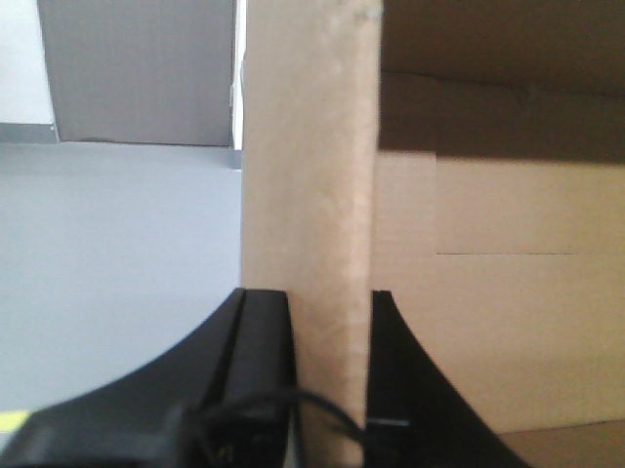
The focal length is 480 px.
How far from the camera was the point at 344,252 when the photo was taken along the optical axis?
0.09 meters

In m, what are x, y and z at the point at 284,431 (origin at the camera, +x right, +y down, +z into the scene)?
(-0.002, 0.033, 0.072)

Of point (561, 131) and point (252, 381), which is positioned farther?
point (561, 131)

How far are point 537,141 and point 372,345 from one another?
34.3 cm

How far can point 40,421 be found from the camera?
0.198 feet

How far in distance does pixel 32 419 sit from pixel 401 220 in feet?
0.99

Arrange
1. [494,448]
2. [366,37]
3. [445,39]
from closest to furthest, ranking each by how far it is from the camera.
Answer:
1. [494,448]
2. [366,37]
3. [445,39]

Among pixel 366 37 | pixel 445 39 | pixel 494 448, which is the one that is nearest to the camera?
pixel 494 448

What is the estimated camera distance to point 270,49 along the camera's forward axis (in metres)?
0.15

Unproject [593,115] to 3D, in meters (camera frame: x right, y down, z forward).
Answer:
(0.236, -0.076, 0.388)

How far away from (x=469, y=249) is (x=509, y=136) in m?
0.09

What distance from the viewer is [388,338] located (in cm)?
9.2

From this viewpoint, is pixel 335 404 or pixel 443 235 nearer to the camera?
pixel 335 404

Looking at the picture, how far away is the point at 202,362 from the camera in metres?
0.08

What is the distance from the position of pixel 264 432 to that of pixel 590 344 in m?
0.39

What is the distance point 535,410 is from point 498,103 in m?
0.23

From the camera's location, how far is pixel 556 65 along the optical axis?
326 mm

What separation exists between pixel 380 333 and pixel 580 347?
1.159 feet

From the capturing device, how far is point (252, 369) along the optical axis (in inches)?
3.26

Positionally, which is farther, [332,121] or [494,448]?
[332,121]

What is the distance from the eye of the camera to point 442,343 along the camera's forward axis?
351mm

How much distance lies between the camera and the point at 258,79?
183 millimetres

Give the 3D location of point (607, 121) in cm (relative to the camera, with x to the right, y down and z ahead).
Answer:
(25.0, -7.2, 39.1)
